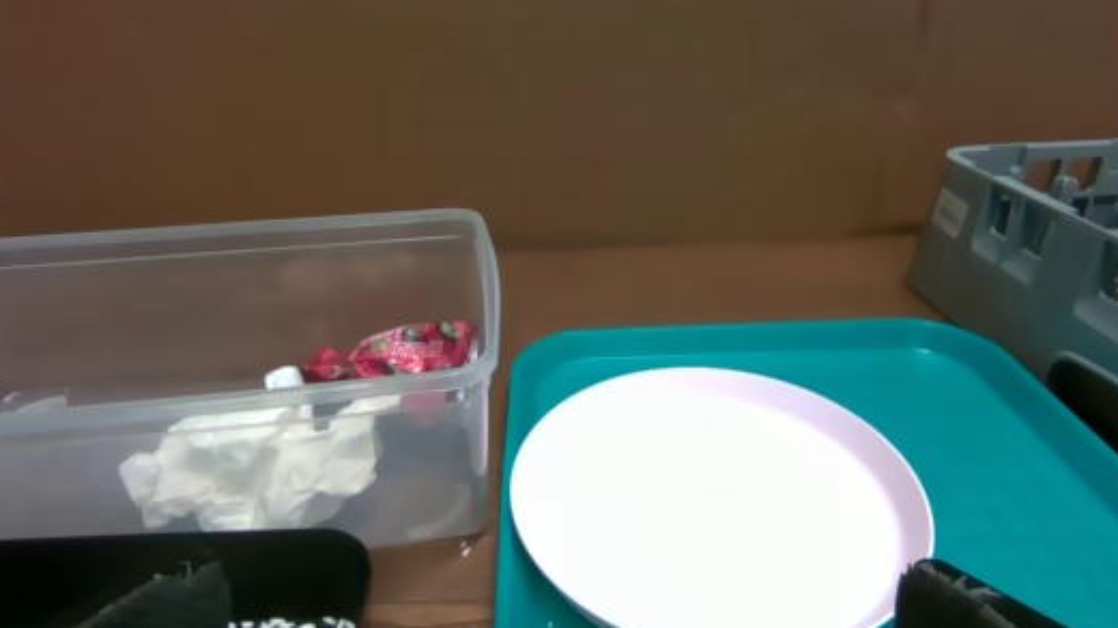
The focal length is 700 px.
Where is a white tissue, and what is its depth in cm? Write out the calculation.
Position in the image: (246, 469)
Edge pixels: (122, 482), (375, 458)
Size in the image = √((375 − 122)² + (482 − 458)²) = 254 px
True size ≈ 9.7 cm
Distance from the camera = focal length × true size / size in the image = 700 × 9.7 / 254 = 26.7 cm
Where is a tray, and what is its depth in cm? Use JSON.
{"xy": [1058, 527], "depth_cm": 32.2}
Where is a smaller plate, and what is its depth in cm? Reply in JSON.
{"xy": [723, 510], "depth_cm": 33.1}
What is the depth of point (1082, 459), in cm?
35.4
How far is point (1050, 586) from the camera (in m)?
0.294
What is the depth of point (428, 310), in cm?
43.6
